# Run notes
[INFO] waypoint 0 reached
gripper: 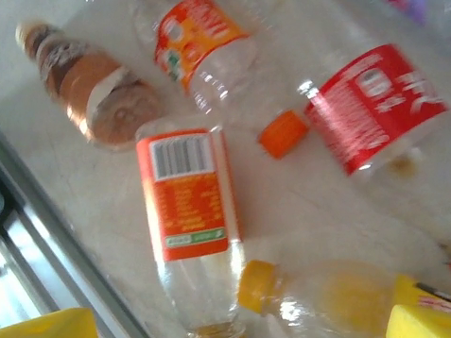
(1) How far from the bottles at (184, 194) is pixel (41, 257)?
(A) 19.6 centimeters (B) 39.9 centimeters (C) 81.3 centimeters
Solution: (A)
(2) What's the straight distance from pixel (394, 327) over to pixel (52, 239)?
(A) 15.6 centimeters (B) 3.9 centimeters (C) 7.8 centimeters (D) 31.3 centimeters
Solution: (D)
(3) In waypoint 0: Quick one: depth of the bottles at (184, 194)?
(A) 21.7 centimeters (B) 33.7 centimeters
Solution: (A)
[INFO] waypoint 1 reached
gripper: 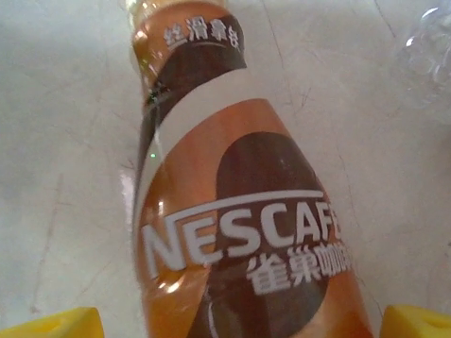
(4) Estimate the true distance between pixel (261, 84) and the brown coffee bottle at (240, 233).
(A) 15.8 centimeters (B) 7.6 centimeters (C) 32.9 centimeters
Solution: (B)
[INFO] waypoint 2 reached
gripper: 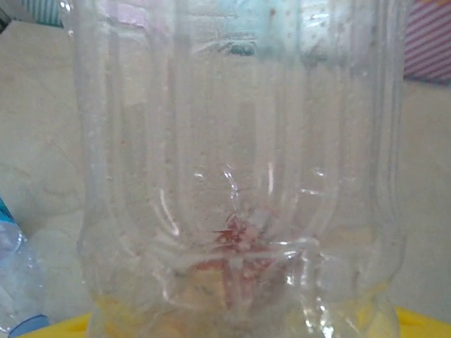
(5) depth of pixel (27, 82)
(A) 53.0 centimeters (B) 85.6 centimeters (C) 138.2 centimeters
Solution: (A)
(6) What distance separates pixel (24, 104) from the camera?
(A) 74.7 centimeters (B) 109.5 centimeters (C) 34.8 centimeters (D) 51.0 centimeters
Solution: (D)
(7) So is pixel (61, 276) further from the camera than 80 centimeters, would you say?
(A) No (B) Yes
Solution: (A)
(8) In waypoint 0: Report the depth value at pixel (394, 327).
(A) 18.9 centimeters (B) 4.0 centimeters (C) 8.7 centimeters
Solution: (C)
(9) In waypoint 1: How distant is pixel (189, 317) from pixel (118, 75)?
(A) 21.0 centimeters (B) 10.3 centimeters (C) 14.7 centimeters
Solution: (B)
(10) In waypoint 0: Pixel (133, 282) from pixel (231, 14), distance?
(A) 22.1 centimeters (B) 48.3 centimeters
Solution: (A)
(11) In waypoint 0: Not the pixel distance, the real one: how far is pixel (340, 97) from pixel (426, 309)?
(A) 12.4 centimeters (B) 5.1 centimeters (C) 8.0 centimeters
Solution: (A)
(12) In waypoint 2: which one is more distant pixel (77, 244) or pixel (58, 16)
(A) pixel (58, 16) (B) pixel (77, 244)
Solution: (A)
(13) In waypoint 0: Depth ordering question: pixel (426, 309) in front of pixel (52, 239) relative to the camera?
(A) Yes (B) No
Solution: (A)
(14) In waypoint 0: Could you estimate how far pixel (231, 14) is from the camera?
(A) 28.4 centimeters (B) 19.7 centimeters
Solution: (A)
